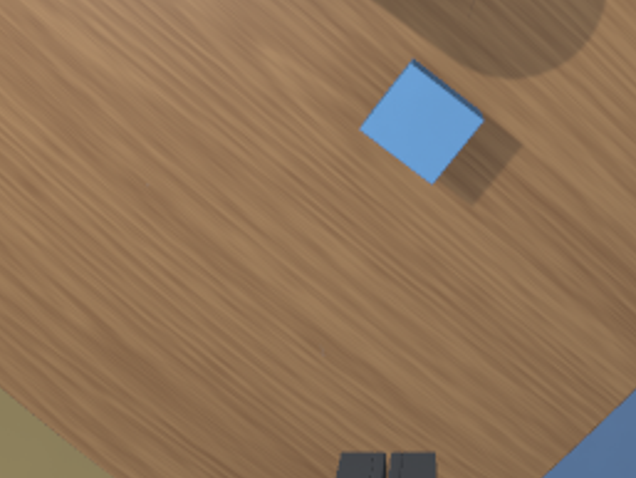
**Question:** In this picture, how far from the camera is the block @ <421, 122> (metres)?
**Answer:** 0.351 m.

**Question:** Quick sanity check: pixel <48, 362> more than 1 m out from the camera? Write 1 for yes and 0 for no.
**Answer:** 0

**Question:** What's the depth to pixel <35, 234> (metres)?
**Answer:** 0.429 m.

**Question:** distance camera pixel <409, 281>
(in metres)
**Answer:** 0.407 m.

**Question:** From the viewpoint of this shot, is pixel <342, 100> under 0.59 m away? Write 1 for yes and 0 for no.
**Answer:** 1

